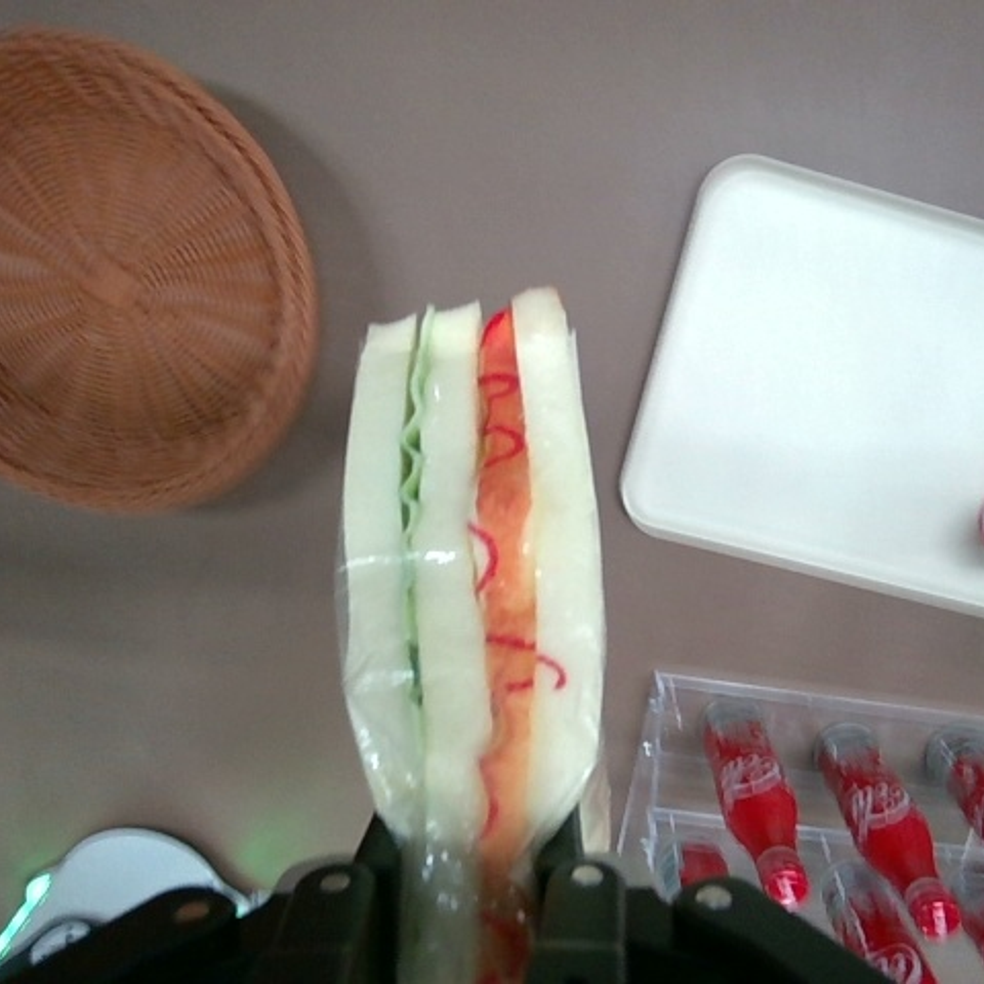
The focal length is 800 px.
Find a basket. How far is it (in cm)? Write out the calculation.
Position in the image: (101, 269)
Opposite edges: (122, 511), (123, 46)
Size in pixels = √((123 − 122)² + (511 − 46)²) = 465 px
True size ≈ 28.6 cm
Distance from the camera = focal length × true size ÷ size in pixels = 800 × 28.6 ÷ 465 = 49.2 cm
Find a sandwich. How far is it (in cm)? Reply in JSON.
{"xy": [470, 595], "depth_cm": 13.8}
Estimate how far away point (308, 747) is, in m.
0.658
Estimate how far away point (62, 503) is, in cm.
59.7
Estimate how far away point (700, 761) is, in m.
0.662
